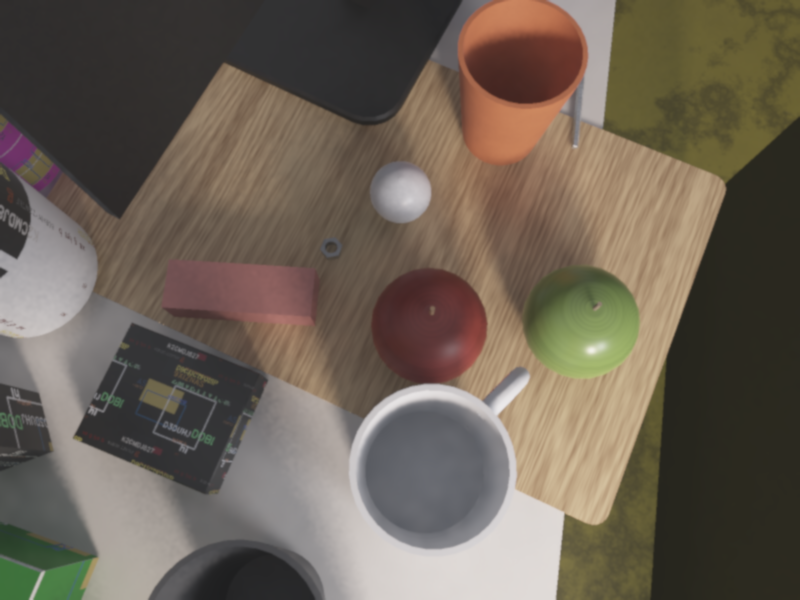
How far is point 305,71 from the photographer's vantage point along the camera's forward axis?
47.6 centimetres

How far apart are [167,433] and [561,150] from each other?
31.8cm

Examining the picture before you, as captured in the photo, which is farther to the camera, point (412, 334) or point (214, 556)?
point (412, 334)

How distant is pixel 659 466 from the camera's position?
3.879 feet

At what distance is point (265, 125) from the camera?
476 millimetres

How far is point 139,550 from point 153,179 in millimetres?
241

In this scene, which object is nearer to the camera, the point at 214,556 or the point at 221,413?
the point at 214,556

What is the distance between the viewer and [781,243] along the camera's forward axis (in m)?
0.890

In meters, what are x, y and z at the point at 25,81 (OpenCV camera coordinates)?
(-0.143, -0.084, 0.259)

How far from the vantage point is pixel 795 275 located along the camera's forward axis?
84.3 centimetres

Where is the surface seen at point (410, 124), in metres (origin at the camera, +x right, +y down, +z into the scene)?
(0.007, -0.124, 0.476)

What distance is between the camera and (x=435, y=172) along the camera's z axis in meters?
0.467

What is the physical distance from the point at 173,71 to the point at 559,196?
0.258 m

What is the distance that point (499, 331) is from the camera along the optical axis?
0.438 m

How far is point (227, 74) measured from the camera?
1.594 ft

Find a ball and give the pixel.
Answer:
(400,192)

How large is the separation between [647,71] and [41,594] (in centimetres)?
139.8

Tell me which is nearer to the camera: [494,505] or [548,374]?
[494,505]
